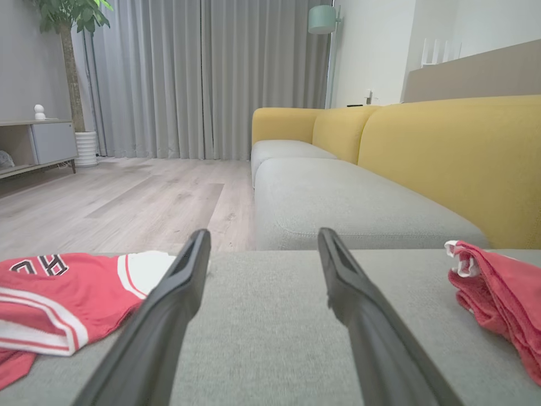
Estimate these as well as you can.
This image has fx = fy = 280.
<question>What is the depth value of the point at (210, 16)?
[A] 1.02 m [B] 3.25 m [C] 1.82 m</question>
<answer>B</answer>
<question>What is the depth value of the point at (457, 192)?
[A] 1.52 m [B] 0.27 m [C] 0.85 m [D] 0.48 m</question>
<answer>C</answer>
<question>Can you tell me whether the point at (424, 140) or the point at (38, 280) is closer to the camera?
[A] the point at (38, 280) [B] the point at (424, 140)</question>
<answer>A</answer>
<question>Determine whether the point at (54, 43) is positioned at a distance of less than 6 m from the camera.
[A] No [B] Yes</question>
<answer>B</answer>
